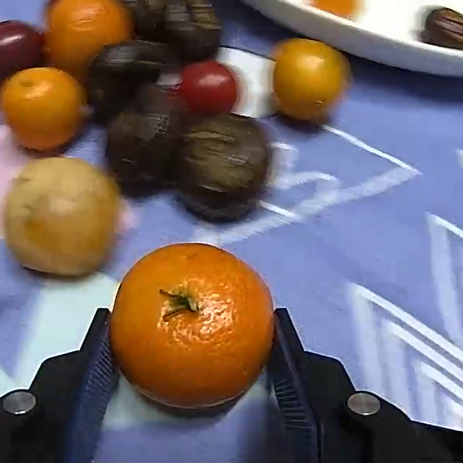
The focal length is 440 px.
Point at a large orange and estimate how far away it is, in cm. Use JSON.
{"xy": [191, 323], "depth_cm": 10.1}
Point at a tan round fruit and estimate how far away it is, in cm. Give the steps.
Pixel: (61, 215)
Endpoints: (41, 274), (81, 159)
Apparent size = sqrt((81 - 41)**2 + (274 - 159)**2) = 122 px
True size ~ 4.1 cm
Depth = focal length * true size / apparent size = 440 * 4.1 / 122 = 14.8 cm
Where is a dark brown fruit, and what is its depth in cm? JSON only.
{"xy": [447, 28], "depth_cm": 21.4}
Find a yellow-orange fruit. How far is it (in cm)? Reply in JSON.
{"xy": [308, 77], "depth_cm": 17.8}
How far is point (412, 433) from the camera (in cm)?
6.4
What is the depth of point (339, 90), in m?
0.182
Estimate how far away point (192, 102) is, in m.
0.183
